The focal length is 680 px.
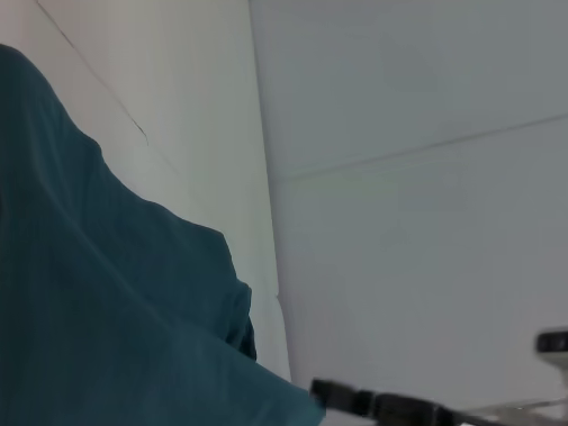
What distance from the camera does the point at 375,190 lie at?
97.4 centimetres

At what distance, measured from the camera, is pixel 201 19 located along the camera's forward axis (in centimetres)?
82.7

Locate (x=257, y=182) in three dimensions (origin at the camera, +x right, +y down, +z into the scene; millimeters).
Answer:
(-38, -43, 955)

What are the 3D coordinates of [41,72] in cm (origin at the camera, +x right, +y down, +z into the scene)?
(-14.2, -8.2, 40.1)

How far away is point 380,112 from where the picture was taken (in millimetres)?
1021

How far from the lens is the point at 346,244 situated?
3.130ft

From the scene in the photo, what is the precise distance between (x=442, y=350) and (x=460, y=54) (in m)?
0.441

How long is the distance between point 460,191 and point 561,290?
0.182 metres

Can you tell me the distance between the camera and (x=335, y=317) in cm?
91.6

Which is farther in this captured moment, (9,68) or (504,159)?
(504,159)

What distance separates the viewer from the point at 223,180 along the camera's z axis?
2.536 ft

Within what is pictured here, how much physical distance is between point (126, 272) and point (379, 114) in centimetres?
65.0

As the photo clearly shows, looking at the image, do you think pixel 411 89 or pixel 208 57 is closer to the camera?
pixel 208 57

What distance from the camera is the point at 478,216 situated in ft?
3.007

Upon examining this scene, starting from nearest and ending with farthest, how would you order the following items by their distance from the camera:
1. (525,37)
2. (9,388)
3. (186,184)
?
(9,388) < (186,184) < (525,37)

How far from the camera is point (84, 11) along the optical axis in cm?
48.7

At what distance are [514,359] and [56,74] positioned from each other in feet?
2.105
